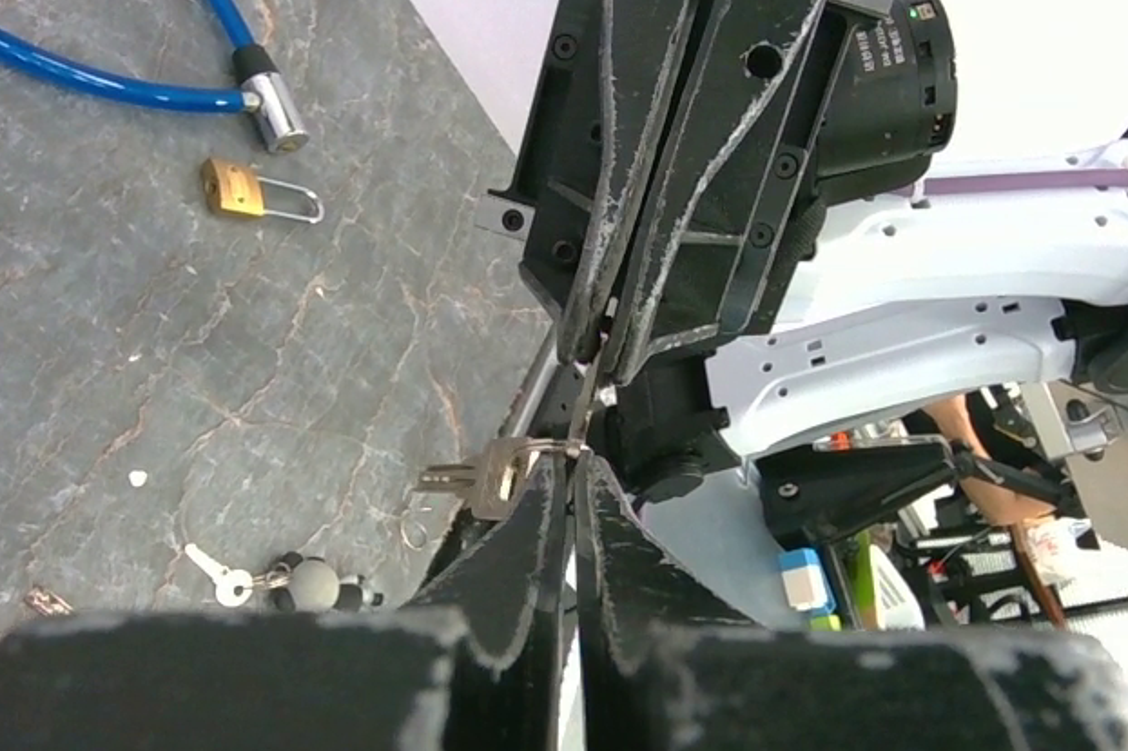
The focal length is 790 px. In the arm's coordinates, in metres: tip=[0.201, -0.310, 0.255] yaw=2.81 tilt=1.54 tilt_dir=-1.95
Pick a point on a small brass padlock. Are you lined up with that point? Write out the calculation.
Small brass padlock: pixel (231, 184)
Going straight down, the gripper lands at: (25, 689)
Error right in the picture ~ -0.003 m
Error up in the picture ~ 0.251 m
Picture right, in the arm's axes = (cos(yaw), sin(yaw)) = (cos(2.81), sin(2.81)) = (-0.946, 0.326)
Picture up, in the arm's axes = (-sin(yaw), cos(yaw)) = (-0.326, -0.946)
Move = error right * picture right + error up * picture up = -0.003 * (-0.946, 0.326) + 0.251 * (-0.326, -0.946) = (-0.079, -0.238) m
New position = tip + move = (0.201, -0.310) + (-0.079, -0.238) = (0.122, -0.548) m
Length of the move = sqrt((-0.079)**2 + (-0.238)**2) = 0.251 m
Lined up (within 0.02 m)? 0.251 >= 0.02, so no
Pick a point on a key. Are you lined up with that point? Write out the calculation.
Key: pixel (234, 583)
Going straight down, the gripper lands at: (25, 689)
Error right in the picture ~ 0.065 m
Error up in the picture ~ 0.058 m
Picture right, in the arm's axes = (cos(yaw), sin(yaw)) = (cos(2.81), sin(2.81)) = (-0.946, 0.326)
Picture up, in the arm's axes = (-sin(yaw), cos(yaw)) = (-0.326, -0.946)
Move = error right * picture right + error up * picture up = 0.065 * (-0.946, 0.326) + 0.058 * (-0.326, -0.946) = (-0.080, -0.034) m
New position = tip + move = (0.201, -0.310) + (-0.080, -0.034) = (0.121, -0.344) m
Length of the move = sqrt((-0.080)**2 + (-0.034)**2) = 0.087 m
Lined up (within 0.02 m)? 0.087 >= 0.02, so no
